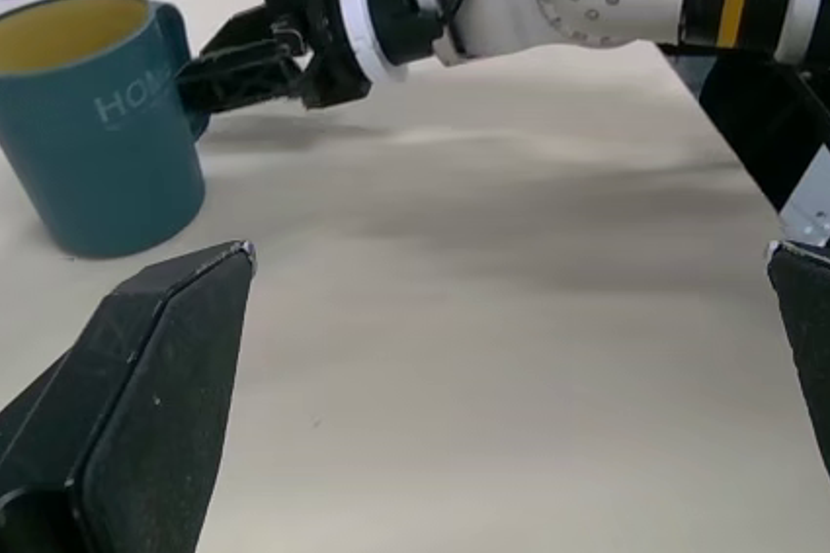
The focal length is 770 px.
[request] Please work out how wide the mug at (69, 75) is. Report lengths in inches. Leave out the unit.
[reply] 3.1
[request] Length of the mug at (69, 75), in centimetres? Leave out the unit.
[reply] 11.4
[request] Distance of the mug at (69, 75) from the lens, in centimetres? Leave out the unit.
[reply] 29.0
